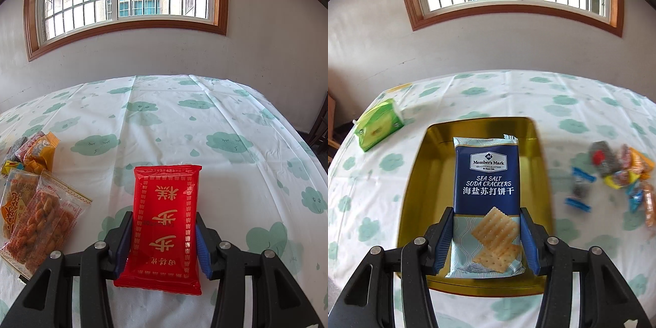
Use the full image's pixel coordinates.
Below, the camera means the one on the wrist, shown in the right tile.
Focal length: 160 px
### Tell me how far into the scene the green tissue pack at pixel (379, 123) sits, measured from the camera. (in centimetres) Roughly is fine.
29 centimetres.

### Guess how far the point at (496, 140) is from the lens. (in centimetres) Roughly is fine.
13 centimetres.

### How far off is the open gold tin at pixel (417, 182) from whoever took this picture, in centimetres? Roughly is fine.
20 centimetres.

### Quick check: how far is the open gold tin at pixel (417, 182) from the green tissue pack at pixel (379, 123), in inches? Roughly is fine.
9 inches.

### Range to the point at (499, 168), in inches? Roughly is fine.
5 inches.

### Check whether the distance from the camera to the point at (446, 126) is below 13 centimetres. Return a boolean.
False

